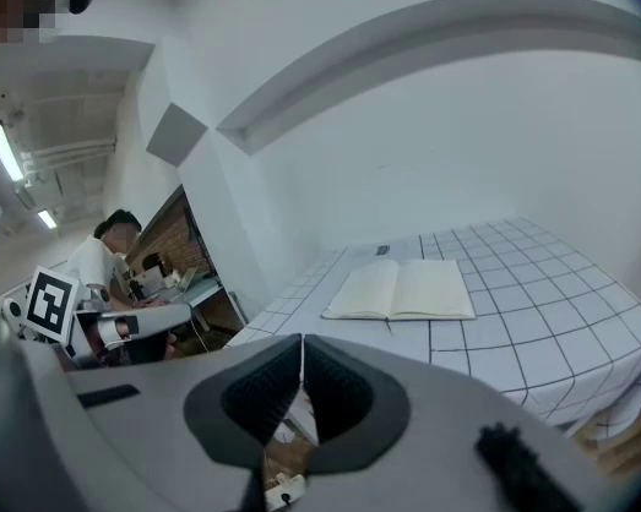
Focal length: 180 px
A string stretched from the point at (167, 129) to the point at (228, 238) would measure 62.1 cm.
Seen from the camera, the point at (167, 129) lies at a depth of 58.1 cm.
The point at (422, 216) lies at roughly 63.5 cm from the camera.
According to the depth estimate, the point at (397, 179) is 61.6 cm from the camera.
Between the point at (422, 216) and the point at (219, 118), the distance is 92.8 cm.
